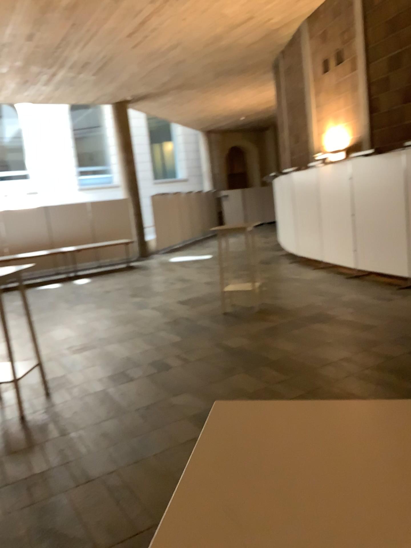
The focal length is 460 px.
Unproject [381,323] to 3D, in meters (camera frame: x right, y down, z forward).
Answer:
(1.87, 0.59, 4.88)

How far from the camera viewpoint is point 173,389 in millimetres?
3953

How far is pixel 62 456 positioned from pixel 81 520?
2.44 ft

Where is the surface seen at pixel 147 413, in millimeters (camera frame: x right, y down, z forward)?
(-440, 1125, 3566)

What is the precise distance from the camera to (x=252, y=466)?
676mm

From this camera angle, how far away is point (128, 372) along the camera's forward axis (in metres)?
4.39

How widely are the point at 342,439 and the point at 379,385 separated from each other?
10.2ft

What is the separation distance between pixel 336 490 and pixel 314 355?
3.80m

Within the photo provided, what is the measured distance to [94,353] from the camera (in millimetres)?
4953

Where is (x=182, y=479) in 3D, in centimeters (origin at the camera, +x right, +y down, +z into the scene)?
(-3, 30, 66)

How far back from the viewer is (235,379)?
13.1 ft

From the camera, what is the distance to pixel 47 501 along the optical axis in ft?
8.44

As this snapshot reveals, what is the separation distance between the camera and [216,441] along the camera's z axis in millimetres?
755

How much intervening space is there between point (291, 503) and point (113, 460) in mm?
2612

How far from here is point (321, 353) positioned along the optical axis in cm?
430

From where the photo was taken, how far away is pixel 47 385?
4234 mm
